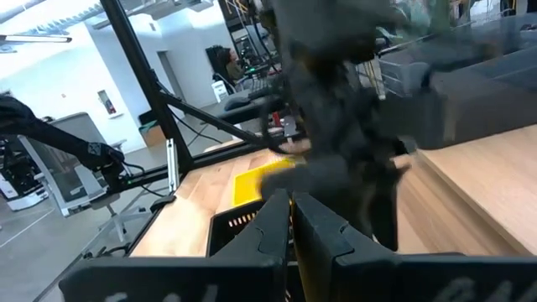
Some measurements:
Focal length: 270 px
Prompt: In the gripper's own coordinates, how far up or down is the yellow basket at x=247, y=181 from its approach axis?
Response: Down by 6.9 inches

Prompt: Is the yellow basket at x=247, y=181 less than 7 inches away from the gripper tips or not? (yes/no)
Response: No

